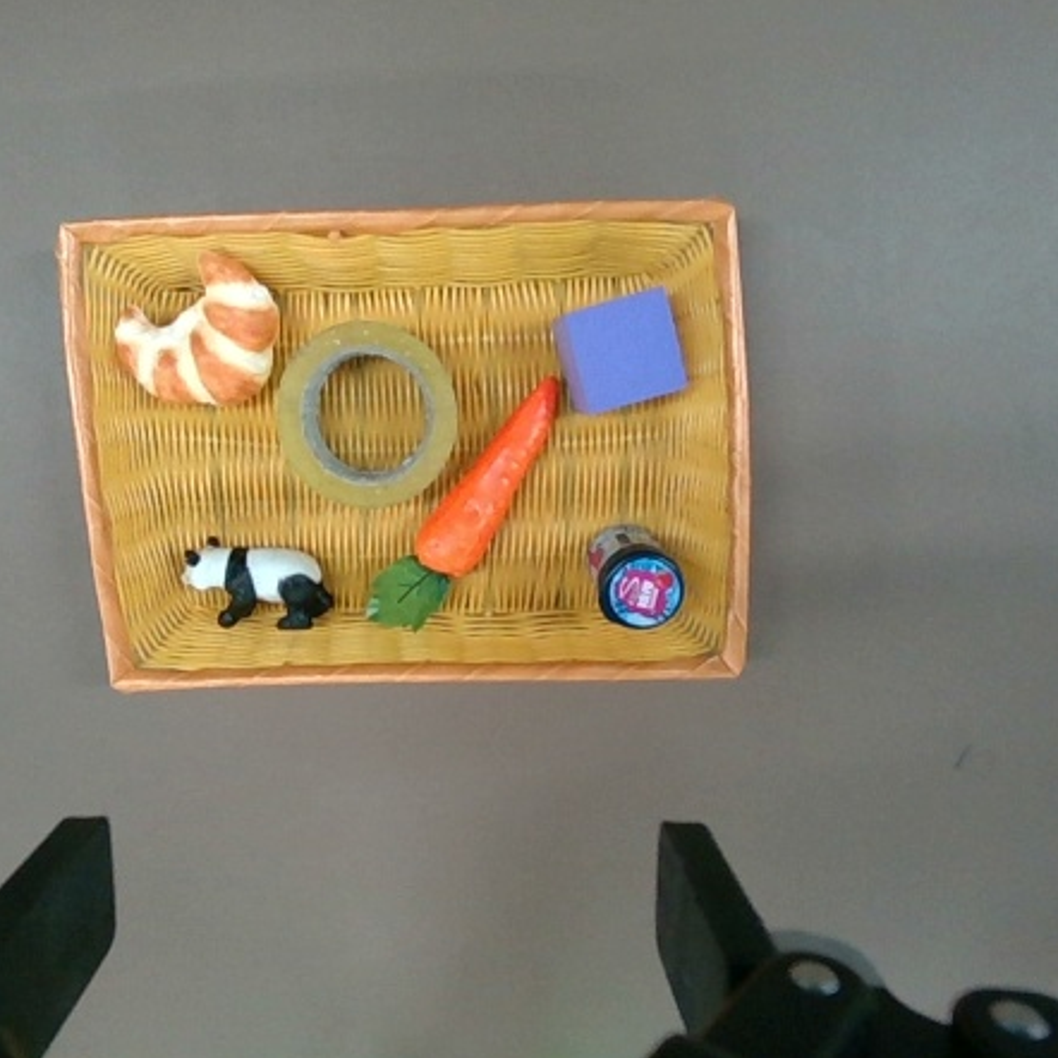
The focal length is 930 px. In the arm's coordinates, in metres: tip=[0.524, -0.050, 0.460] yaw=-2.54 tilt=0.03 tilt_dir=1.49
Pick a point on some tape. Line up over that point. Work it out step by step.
Tape: at (298, 412)
Where the gripper would land: (441, 551)
Gap right in the image ~ -0.085 m
Gap up in the image ~ 0.088 m
Image right, in the arm's axes = (cos(yaw), sin(yaw)) = (cos(-2.54), sin(-2.54)) = (-0.824, -0.566)
Image up, in the arm's axes = (-sin(yaw), cos(yaw)) = (0.566, -0.824)
Move = gap right * image right + gap up * image up = -0.085 * (-0.824, -0.566) + 0.088 * (0.566, -0.824) = (0.120, -0.024) m
Target = tip + move = (0.524, -0.050) + (0.120, -0.024) = (0.644, -0.074) m
Distance to move = sqrt(0.120**2 + (-0.024)**2) = 0.122 m
Lined up before moving (within 0.02 m)? 0.122 >= 0.02, so no
